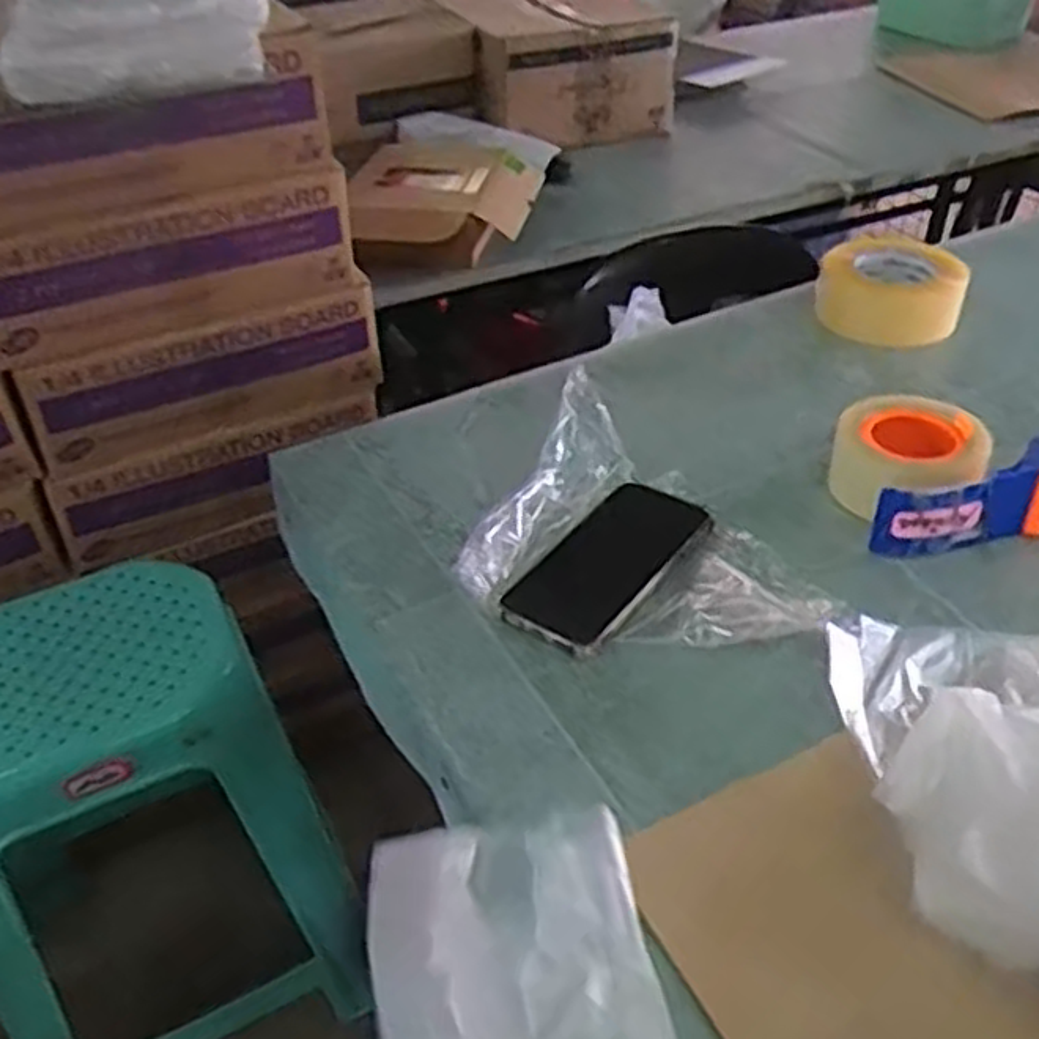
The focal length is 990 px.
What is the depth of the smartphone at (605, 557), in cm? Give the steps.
Opposite edges: (536, 632), (681, 498)
Real span parallel to the image plane ~ 13.8 cm
Span in the image = sqrt((681 - 536)**2 + (632 - 498)**2) = 197 px
Distance = focal length * real span / span in the image = 990 * 13.8 / 197 = 69.4 cm
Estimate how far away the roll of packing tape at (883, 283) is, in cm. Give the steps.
Opposite edges: (815, 288), (968, 288)
Real span parallel to the image plane ~ 15.3 cm
Span in the image = 968 - 815 = 153 px
Distance = focal length * real span / span in the image = 990 * 15.3 / 153 = 99.0 cm
